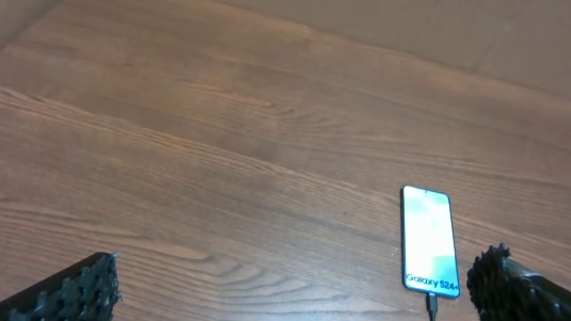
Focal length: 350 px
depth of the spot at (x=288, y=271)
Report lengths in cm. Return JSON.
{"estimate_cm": 44.9}
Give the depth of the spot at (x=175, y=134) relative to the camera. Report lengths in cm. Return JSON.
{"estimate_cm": 53.9}
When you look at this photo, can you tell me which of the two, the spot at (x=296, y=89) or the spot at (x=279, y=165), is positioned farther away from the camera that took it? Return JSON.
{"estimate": "spot at (x=296, y=89)"}
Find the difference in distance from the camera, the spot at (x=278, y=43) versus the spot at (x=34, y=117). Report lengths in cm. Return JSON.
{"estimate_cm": 17.8}
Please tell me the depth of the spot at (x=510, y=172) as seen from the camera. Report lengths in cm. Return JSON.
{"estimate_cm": 60.0}
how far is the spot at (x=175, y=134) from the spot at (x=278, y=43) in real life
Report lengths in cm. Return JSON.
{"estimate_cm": 29.9}
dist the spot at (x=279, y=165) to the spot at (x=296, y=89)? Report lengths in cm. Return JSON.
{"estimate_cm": 17.3}
